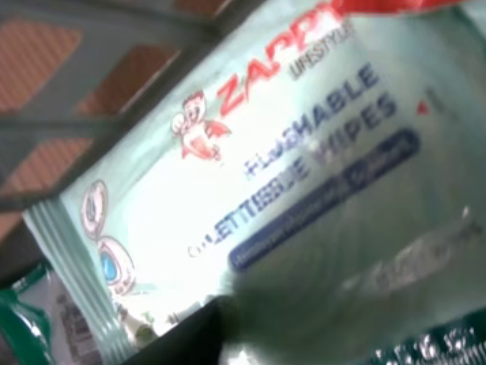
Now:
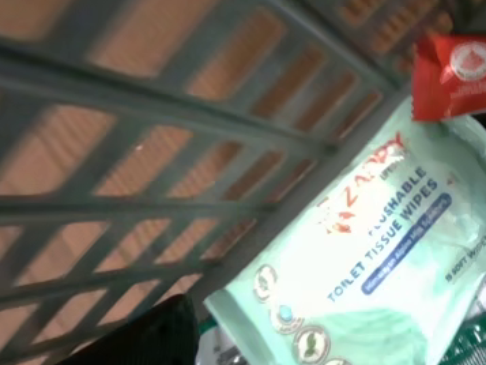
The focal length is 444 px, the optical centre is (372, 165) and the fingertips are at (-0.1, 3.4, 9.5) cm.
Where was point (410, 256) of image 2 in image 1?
[316, 230]
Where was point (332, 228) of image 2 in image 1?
[191, 145]
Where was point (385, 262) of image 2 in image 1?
[270, 227]
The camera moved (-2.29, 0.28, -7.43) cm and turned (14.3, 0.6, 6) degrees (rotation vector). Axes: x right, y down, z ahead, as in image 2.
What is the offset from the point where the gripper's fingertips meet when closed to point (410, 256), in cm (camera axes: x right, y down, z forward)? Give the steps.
Same point in image 1: (316, 230)
Lens distortion: small
Without the rotation = (316, 230) rotated by (-14.3, -0.6, -6) degrees = (321, 356)
Parallax in y = 356 - 256 = 100 px
Pixels from centre = 356 - 165 = 191 px
Depth = (focal length * move down - pixels from centre * move ahead) / parallax = (444 * 0.28 - 191 * (-7.43)) / 100 = (124.32 - (-1419.13)) / 100 = 1543.45 / 100 = 15.4 cm
Right of the camera = (x - centre x) * depth / focal length = (410 - 372) * 15.4 / 444 = 1.3 cm
Down from the camera = (y - centre y) * depth / focal length = (256 - 165) * 15.4 / 444 = 3.2 cm
Offset = (right, down, depth) - fingertips = (1.3, 3.2, 15.4) - (-0.1, 3.4, 9.5) = (1.4, -0.2, 5.9) cm
Between the fingers? no
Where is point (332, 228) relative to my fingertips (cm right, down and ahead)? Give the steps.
Same point in image 1: (191, 145)
Lens distortion: small
Without the rotation = (191, 145) rotated by (-14.3, -0.6, -6) degrees = (186, 277)
Parallax in x = 186 - 332 = -146 px
Pixels from centre = 186 - 372 = -186 px
Depth = (focal length * move right - pixels from centre * move ahead) / parallax = (444 * (-2.29) - (-186) * (-7.43)) / (-146) = (-1016.76 - 1381.98) / (-146) = -2398.74 / (-146) = 16.4 cm
Right of the camera = (x - centre x) * depth / focal length = (332 - 372) * 16.4 / 444 = -1.5 cm
Down from the camera = (y - centre y) * depth / focal length = (228 - 165) * 16.4 / 444 = 2.3 cm
Offset = (right, down, depth) - fingertips = (-1.5, 2.3, 16.4) - (-0.1, 3.4, 9.5) = (-1.4, -1.1, 6.9) cm
Between the fingers? no
